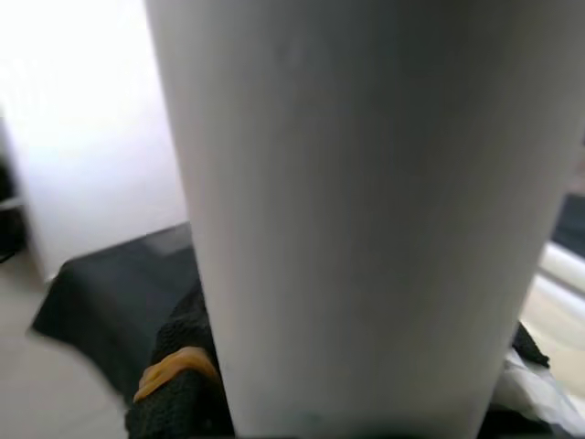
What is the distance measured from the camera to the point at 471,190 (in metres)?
0.044

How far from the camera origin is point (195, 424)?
0.198 feet

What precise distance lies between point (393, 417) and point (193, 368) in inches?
1.37

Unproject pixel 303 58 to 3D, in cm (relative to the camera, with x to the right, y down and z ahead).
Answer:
(0.2, -1.6, 3.9)

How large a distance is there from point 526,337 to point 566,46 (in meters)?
0.052

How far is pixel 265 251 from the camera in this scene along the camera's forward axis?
0.051 m

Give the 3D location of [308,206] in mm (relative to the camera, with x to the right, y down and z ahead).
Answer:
(2, -1, 46)

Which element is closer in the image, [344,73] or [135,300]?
[344,73]

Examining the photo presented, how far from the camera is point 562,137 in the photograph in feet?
0.147

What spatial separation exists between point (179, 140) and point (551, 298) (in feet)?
1.396

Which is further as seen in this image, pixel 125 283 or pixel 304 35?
pixel 125 283

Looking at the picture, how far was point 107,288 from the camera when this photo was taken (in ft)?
1.273

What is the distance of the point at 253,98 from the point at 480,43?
0.024 meters

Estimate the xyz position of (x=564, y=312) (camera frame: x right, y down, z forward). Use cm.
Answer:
(26.0, 9.0, 34.7)

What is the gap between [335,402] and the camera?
0.200 ft

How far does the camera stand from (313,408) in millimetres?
62

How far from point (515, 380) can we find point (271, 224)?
5.4cm

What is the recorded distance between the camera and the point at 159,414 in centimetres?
5.9

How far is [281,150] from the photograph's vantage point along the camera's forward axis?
4.4 centimetres

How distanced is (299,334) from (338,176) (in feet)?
0.084
